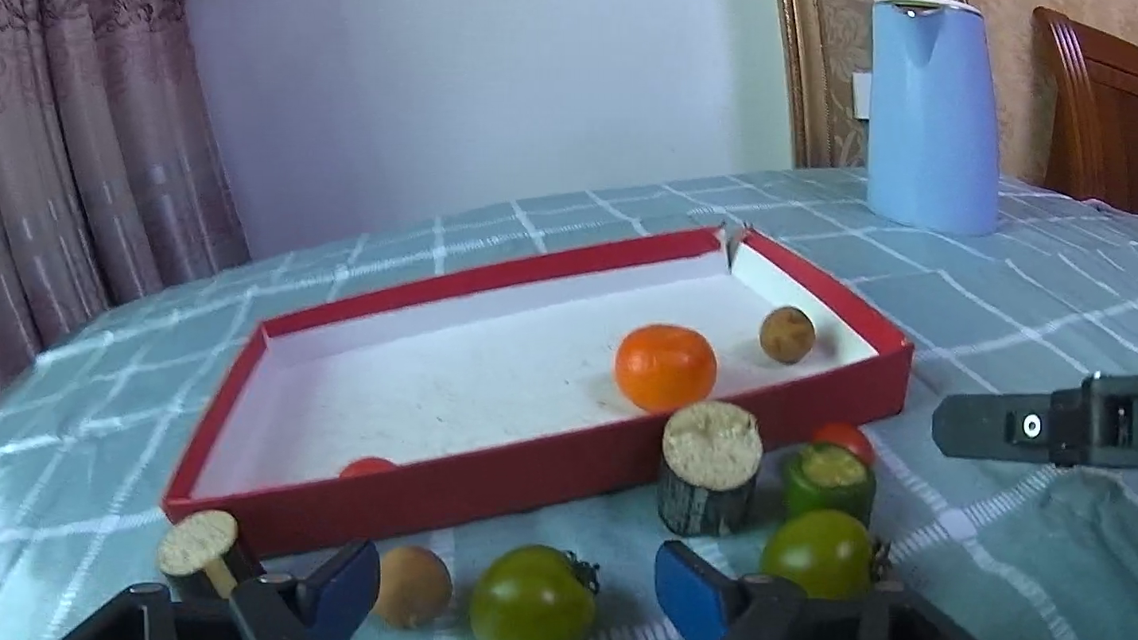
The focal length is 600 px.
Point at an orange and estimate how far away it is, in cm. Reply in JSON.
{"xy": [666, 368], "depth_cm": 24.1}
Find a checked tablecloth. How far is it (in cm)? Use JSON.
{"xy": [1012, 348], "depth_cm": 25.2}
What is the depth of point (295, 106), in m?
1.101
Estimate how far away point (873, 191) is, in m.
0.496
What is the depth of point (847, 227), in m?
0.457
